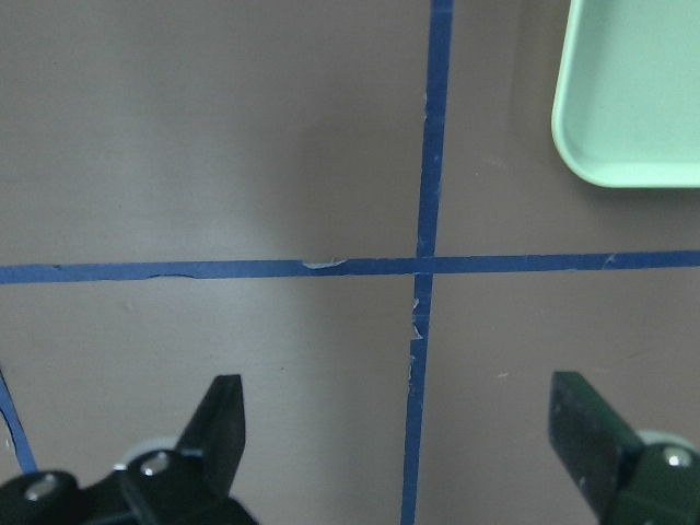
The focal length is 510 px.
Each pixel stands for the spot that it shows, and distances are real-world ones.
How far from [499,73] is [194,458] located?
20.1 cm

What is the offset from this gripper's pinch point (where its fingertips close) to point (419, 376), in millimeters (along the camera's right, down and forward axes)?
(24, 29, 141)

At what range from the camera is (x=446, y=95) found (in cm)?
23.3

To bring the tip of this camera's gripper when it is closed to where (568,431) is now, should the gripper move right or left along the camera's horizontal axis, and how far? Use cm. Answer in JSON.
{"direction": "right", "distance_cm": 4.2}

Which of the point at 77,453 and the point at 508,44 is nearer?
the point at 508,44

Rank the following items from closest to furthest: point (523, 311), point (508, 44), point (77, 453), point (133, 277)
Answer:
point (508, 44), point (133, 277), point (523, 311), point (77, 453)

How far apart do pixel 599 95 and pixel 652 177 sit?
4.8cm

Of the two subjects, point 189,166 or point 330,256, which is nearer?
point 189,166

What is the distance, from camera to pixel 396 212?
0.841ft

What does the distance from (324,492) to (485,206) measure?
214mm

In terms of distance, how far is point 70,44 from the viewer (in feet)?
0.712

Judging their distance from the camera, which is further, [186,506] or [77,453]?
[77,453]

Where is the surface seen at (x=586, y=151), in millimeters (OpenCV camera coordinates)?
(109, -52, 244)

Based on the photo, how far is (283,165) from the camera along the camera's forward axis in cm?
24.4

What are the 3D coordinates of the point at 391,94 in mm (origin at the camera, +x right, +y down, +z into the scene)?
(15, -75, 232)

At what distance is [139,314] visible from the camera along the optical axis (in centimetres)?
27.3

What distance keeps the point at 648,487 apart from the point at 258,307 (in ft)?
0.704

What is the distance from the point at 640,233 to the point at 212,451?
243 mm

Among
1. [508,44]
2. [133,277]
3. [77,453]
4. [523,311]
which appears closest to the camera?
[508,44]

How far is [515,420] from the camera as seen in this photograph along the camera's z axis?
0.318m

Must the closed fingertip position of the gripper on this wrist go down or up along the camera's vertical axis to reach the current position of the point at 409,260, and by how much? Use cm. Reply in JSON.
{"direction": "up", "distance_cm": 3.9}

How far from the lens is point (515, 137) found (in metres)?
0.243

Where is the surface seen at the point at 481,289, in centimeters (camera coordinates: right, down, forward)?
(6.7, 1.5, 27.7)

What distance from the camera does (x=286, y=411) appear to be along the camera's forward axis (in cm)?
30.5

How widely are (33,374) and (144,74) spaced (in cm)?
18.1

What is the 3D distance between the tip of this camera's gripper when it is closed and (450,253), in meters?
0.122

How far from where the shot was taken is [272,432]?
12.26 inches
